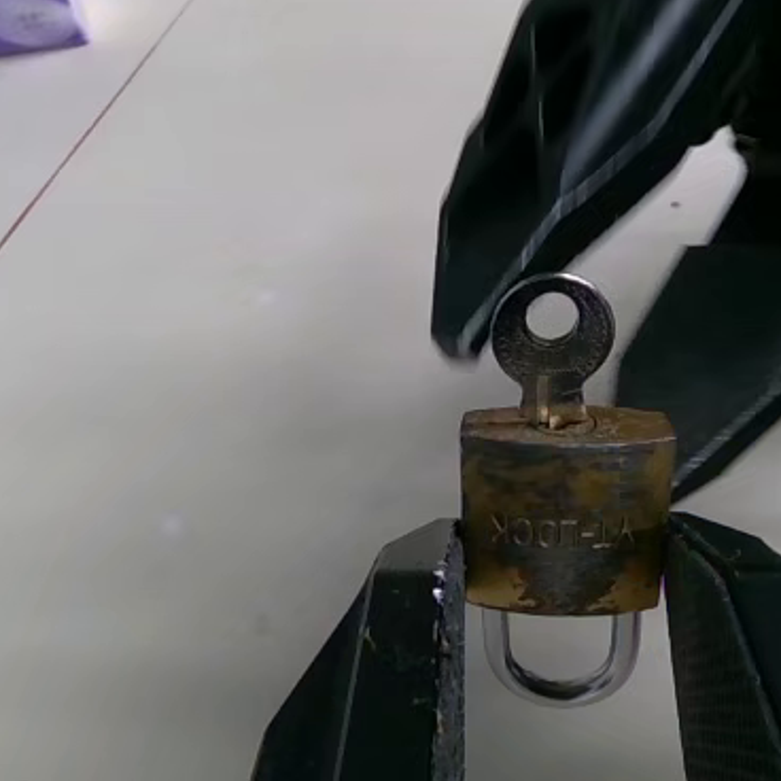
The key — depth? 94 millimeters.
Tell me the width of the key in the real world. 13 millimeters.
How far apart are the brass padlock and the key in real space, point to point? 18 millimeters.
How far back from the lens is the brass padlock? 93 millimeters.
